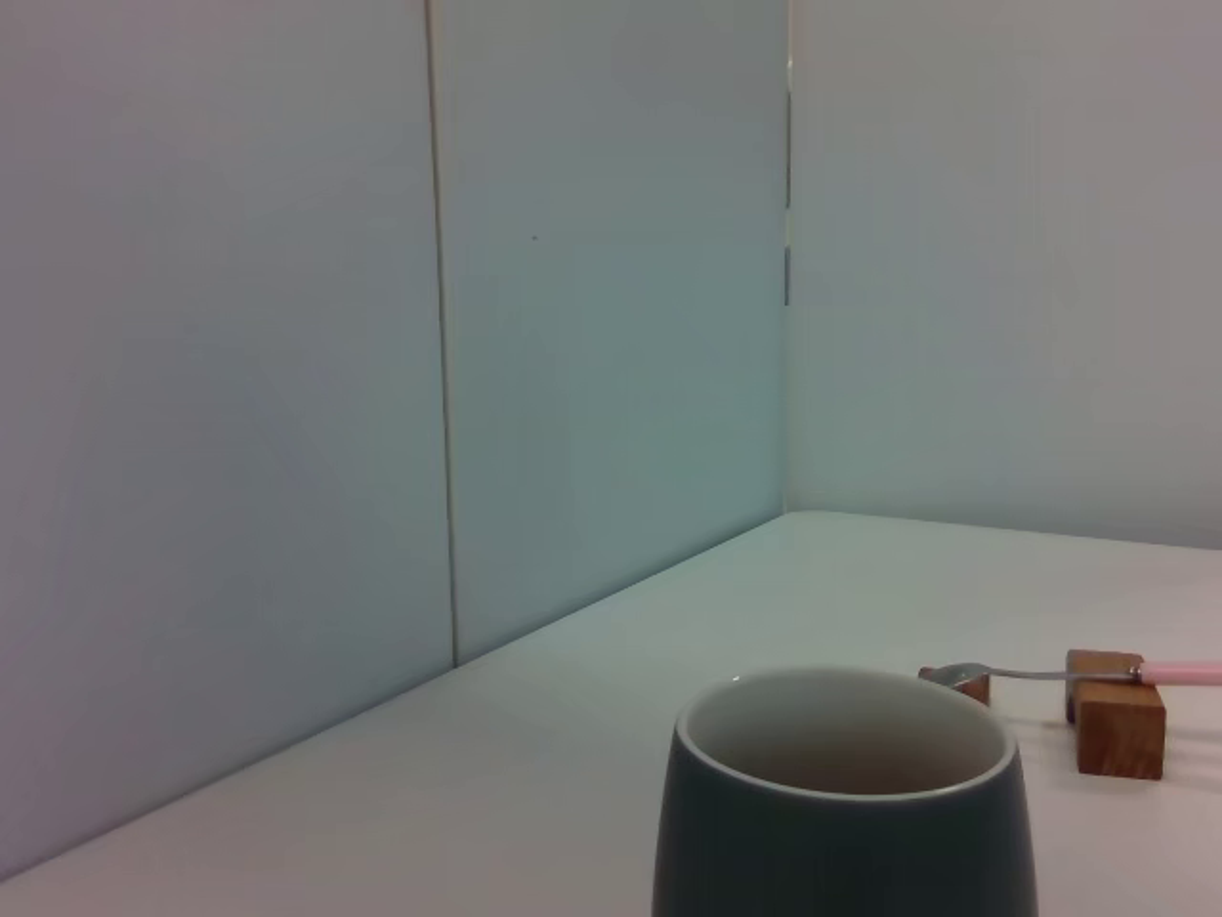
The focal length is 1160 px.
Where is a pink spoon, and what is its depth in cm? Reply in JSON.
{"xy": [1070, 673], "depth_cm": 47.7}
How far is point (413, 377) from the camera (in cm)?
55.2
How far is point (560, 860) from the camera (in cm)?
39.8
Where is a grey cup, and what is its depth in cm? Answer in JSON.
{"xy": [844, 799], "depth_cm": 24.4}
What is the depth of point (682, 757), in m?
0.270
